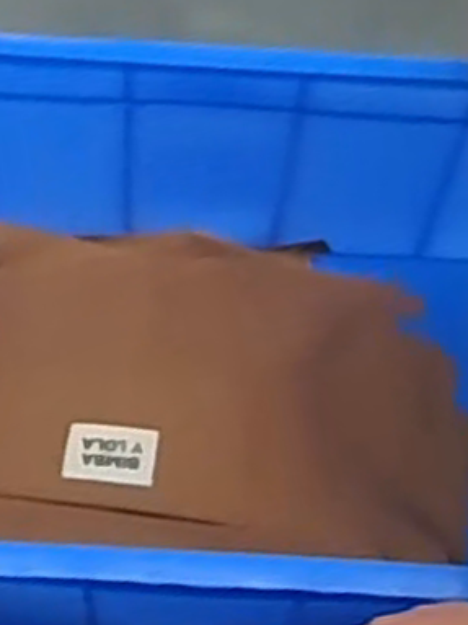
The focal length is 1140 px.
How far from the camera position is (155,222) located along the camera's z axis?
0.866 m

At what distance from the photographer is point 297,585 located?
22.12 inches

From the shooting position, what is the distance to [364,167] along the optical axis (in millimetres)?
822

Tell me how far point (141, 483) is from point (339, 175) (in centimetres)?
26.7

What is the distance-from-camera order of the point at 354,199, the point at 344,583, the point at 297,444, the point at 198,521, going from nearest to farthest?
the point at 344,583, the point at 198,521, the point at 297,444, the point at 354,199

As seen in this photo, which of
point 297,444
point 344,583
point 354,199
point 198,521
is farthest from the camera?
point 354,199

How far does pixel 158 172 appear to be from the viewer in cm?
81.9

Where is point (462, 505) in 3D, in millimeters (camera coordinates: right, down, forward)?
(156, 132, 785)

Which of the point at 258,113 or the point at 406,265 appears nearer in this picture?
the point at 258,113

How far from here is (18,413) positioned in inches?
29.51

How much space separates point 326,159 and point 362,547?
0.270 metres

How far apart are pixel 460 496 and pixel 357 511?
0.280 ft

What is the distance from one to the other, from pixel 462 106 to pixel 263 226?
0.170m

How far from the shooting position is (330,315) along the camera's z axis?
854 mm

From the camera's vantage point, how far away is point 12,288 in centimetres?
83.0

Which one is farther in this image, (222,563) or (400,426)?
(400,426)

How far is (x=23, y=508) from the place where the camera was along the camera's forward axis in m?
0.701

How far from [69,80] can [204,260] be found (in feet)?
0.597

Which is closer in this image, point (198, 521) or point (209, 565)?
point (209, 565)

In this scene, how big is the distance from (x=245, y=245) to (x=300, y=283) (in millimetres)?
51

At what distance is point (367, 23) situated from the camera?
2255 mm

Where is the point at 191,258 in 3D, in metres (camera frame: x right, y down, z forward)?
(-0.032, -0.040, 0.858)

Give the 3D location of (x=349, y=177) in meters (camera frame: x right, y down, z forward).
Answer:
(0.082, -0.096, 0.829)
